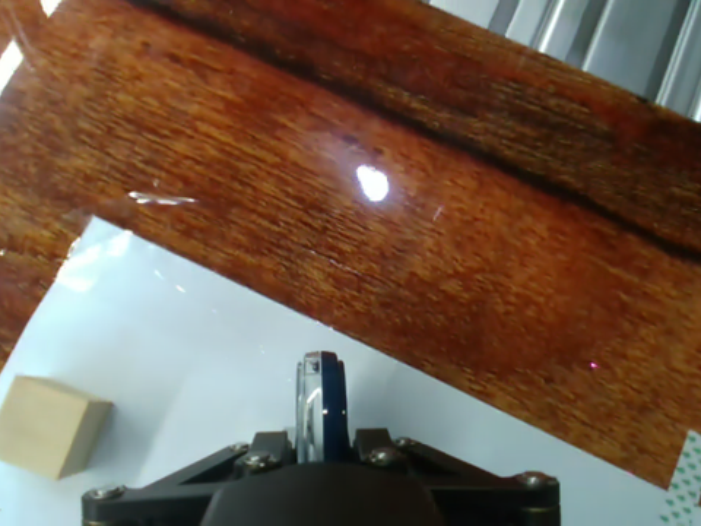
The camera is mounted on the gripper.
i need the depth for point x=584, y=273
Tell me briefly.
Point x=584, y=273 lies at roughly 11.6 in from the camera.
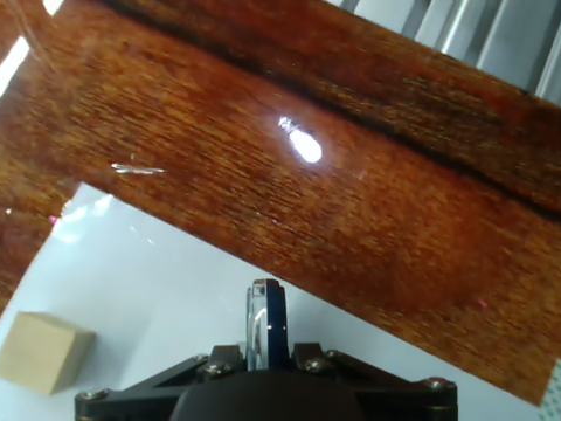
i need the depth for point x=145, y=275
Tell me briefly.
Point x=145, y=275 lies at roughly 11.0 in from the camera.
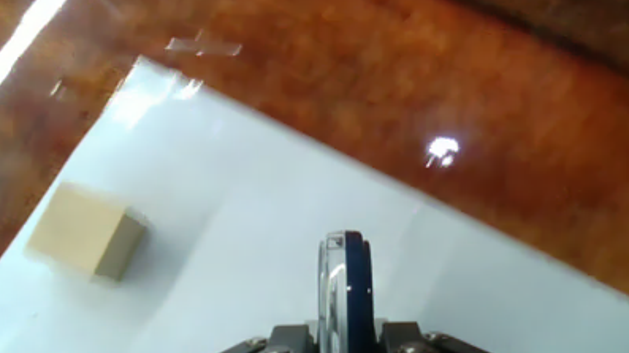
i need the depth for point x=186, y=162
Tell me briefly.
Point x=186, y=162 lies at roughly 12.8 in from the camera.
